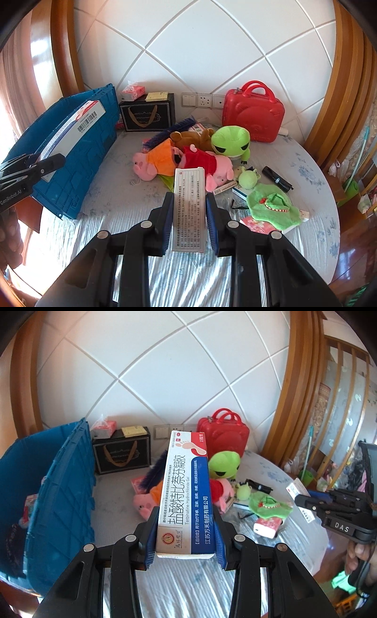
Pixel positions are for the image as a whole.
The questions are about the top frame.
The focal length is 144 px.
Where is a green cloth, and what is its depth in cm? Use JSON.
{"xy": [271, 205], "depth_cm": 35.6}
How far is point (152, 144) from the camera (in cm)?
51.5
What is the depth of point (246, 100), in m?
0.520
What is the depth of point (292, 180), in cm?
49.2
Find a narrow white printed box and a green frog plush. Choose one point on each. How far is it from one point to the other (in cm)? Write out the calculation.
Narrow white printed box: pixel (190, 207), depth ≈ 11.3 cm
Green frog plush: pixel (232, 141), depth ≈ 41.4 cm
Gap across the image ≈ 15.6 cm
Depth gap = 41.4 - 11.3 = 30.1 cm
Total distance = √(gap across the image² + depth gap²) = √(15.6² + 30.1²) = 33.9 cm
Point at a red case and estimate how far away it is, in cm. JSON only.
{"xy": [254, 113], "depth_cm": 53.2}
